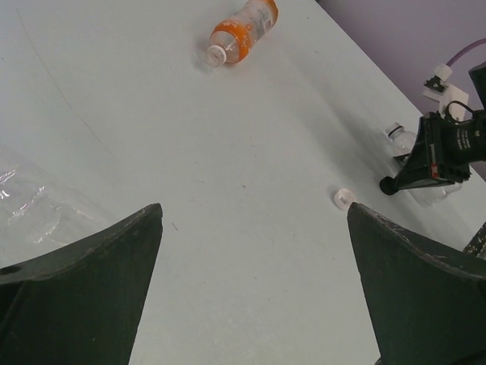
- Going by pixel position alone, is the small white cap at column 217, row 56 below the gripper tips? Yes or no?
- no
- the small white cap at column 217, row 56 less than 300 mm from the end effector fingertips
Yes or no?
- no
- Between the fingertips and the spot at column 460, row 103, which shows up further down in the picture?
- the fingertips
